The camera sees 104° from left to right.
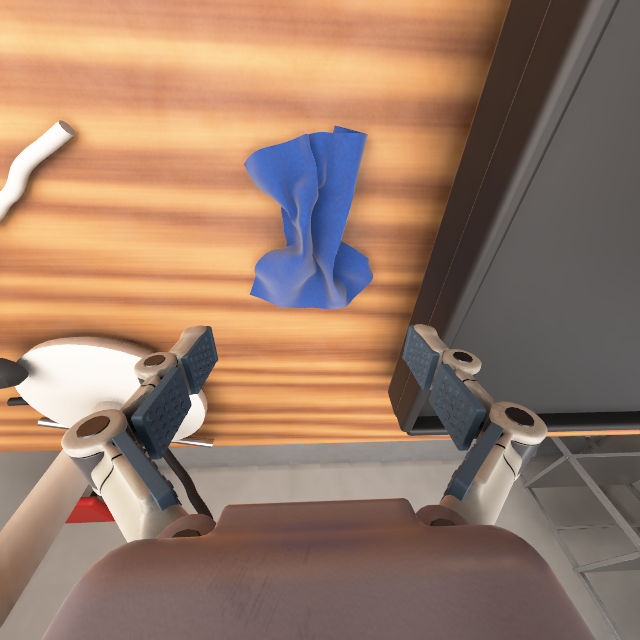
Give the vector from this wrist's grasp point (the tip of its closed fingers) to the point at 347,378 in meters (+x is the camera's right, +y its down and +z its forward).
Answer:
(0.047, 0.079, 0.245)

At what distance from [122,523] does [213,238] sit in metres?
0.23

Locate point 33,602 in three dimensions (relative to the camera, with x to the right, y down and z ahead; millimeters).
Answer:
(-1843, 1817, 1594)

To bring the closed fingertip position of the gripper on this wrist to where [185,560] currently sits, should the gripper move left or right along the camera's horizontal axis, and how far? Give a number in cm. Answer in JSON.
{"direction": "left", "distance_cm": 1.6}

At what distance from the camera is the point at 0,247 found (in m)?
0.24

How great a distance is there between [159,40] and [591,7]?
0.23 meters

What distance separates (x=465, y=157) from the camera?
0.18 m

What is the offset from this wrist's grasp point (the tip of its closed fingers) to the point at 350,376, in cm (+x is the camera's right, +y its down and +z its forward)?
(5.2, 7.5, 24.2)

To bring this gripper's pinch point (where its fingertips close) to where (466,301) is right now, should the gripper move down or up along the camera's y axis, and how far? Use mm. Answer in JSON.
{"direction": "up", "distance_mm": 26}

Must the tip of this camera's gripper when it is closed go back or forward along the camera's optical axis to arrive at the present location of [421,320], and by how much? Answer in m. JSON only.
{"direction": "forward", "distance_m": 0.107}

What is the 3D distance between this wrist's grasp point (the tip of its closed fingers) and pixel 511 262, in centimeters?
16.8

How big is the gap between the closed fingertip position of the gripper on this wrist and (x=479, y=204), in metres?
0.14

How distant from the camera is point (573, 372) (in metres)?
0.28

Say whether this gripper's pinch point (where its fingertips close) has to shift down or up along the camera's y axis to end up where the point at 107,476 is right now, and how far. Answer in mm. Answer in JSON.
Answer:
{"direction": "down", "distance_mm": 31}

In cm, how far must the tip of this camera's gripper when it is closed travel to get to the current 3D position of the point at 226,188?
16.8

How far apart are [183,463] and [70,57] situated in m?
2.68

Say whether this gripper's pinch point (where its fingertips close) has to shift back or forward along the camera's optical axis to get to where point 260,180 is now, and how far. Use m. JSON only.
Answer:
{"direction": "forward", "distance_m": 0.062}

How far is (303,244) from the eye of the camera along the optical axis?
21.3 centimetres

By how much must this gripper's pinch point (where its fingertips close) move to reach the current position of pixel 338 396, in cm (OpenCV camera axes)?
(3.5, 11.5, 27.3)

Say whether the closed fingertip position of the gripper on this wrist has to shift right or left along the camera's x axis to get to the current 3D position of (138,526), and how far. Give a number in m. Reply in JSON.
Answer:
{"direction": "left", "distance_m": 0.038}
